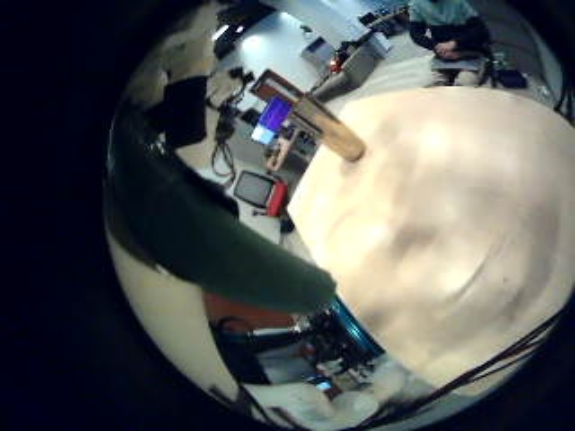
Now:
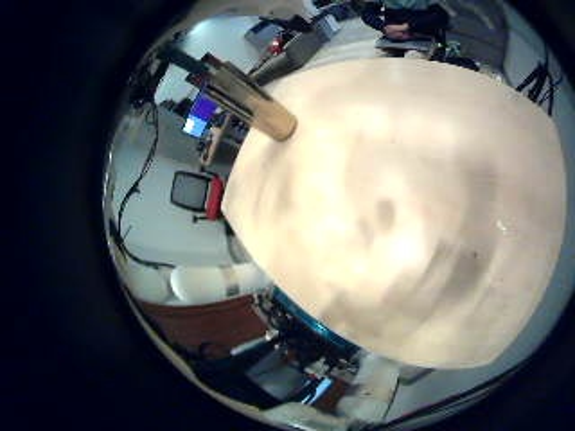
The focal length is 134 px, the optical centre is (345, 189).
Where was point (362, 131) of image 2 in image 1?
[421, 160]
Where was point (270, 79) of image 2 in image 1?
[329, 98]
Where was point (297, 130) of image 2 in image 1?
[365, 153]
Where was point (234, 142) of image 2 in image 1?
[299, 153]
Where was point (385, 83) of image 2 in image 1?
[442, 114]
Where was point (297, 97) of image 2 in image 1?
[366, 124]
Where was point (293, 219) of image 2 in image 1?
[354, 229]
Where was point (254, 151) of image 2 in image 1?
[324, 168]
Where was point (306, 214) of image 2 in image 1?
[366, 226]
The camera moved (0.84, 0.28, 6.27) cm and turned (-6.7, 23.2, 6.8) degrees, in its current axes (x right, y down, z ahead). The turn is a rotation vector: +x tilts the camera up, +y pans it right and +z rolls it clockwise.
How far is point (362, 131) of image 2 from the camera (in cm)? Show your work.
Match in image 1: (421, 160)
Lens distortion: too large to triangulate
Estimated depth ~ 29.1 cm
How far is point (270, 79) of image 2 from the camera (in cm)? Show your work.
Match in image 1: (329, 98)
Lens distortion: too large to triangulate
Estimated depth ~ 235.0 cm
